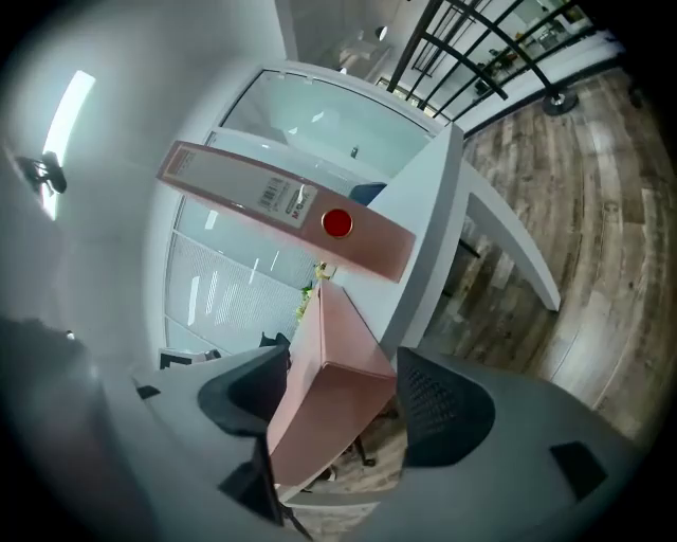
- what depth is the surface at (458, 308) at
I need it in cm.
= 77.8
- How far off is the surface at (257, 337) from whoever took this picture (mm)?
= 1528
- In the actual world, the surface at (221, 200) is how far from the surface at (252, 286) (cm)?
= 146.7
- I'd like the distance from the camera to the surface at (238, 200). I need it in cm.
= 13.3
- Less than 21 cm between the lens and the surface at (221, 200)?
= yes
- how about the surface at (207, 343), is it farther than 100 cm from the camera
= yes
